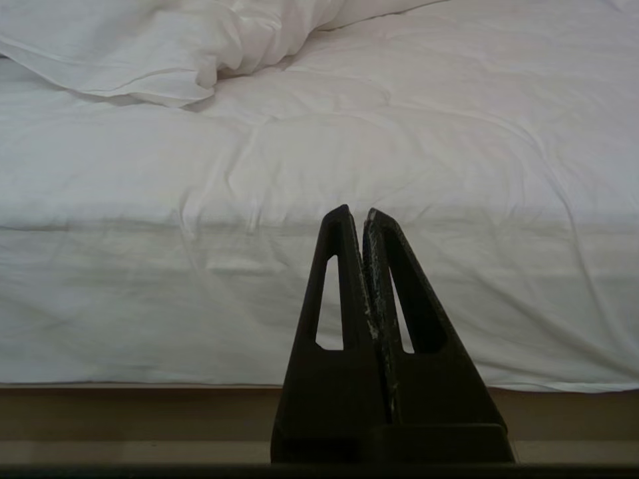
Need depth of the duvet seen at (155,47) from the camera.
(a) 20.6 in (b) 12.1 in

a

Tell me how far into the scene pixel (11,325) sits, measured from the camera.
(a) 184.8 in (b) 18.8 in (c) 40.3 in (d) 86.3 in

b

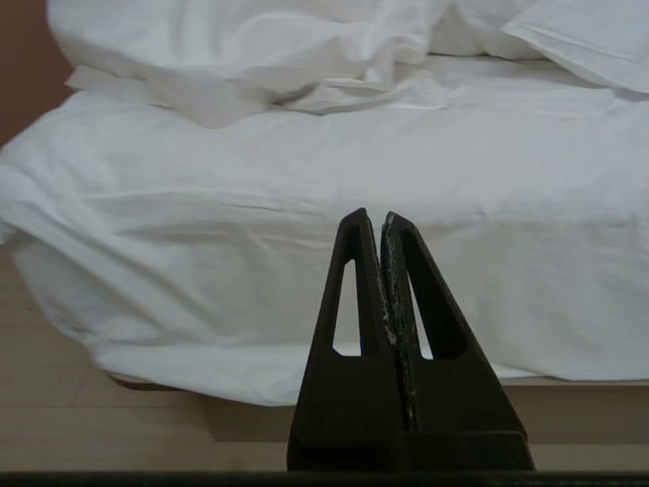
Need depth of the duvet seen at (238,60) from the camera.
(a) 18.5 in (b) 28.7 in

a

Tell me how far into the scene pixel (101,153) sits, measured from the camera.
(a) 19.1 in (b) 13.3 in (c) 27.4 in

a

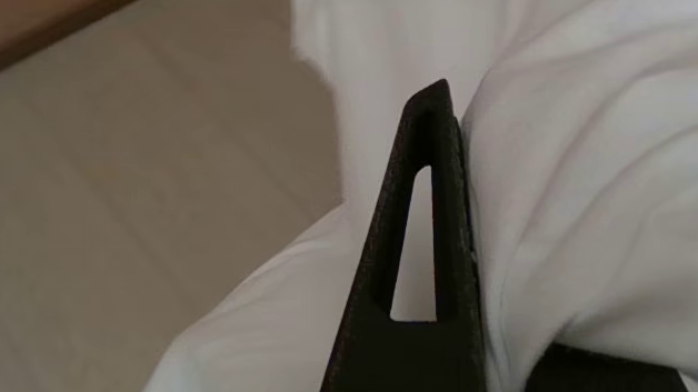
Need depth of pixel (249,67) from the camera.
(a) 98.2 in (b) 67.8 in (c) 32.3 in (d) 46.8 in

d

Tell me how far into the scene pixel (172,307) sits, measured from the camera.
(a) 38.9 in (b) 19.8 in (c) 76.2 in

a

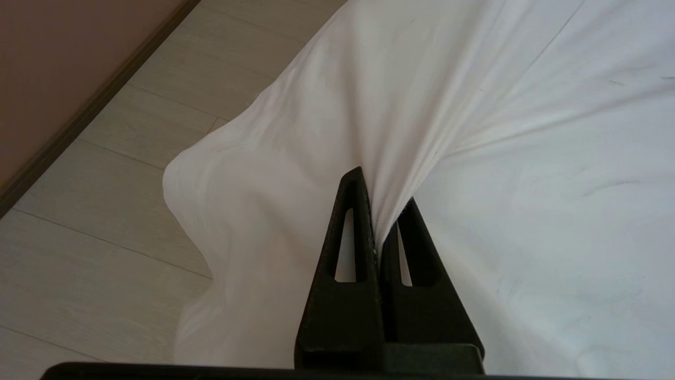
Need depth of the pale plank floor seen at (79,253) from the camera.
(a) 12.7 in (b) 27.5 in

b

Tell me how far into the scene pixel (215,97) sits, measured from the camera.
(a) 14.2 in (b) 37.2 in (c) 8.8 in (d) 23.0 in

b

